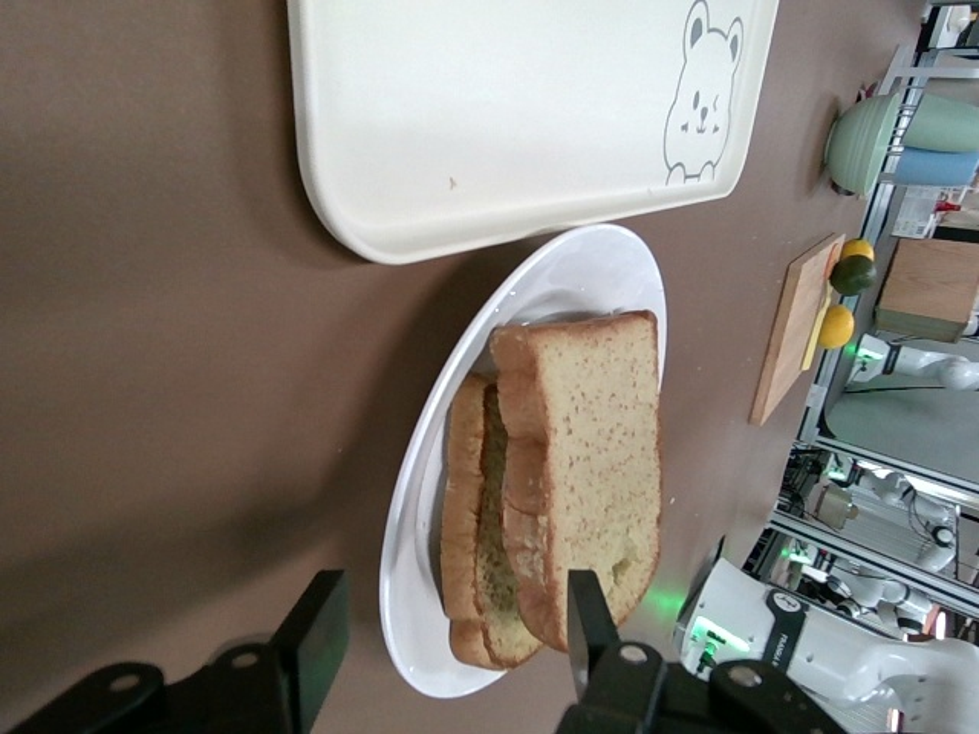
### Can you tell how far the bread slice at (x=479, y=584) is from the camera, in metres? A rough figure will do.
~0.24 m.

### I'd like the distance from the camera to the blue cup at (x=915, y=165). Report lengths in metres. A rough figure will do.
~0.95 m.

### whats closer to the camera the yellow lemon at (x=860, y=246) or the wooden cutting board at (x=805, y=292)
The wooden cutting board.

